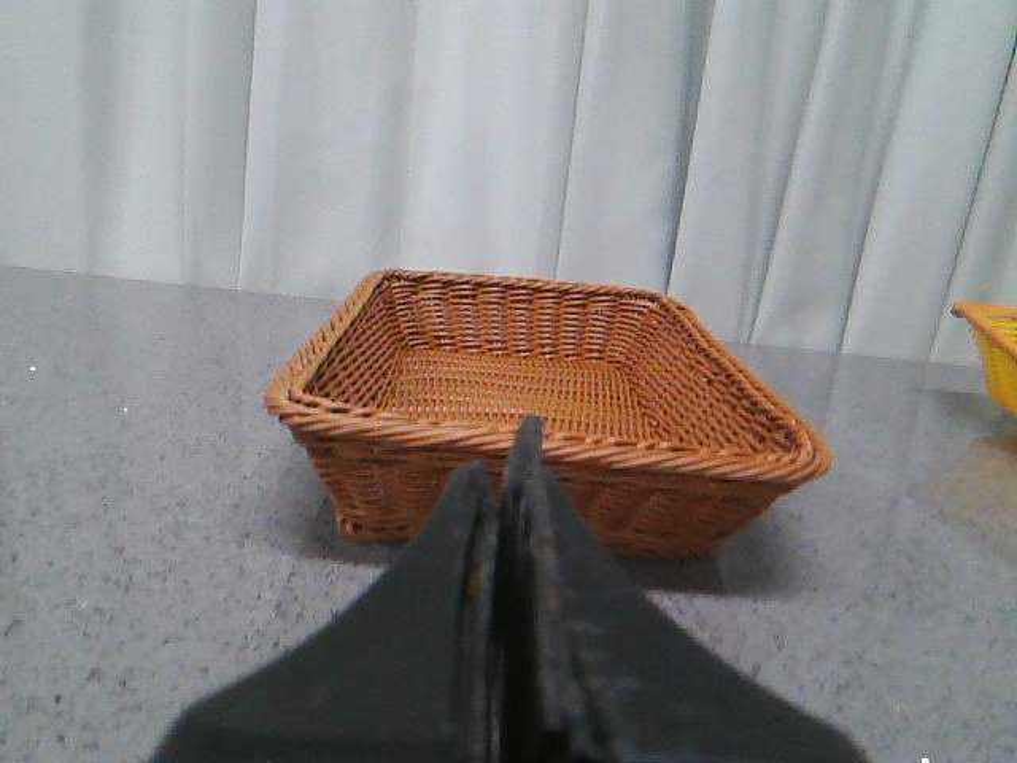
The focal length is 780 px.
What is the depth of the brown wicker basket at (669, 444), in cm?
34.2
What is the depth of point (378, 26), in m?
0.72
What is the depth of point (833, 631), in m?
0.32
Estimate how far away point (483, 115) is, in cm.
74.3
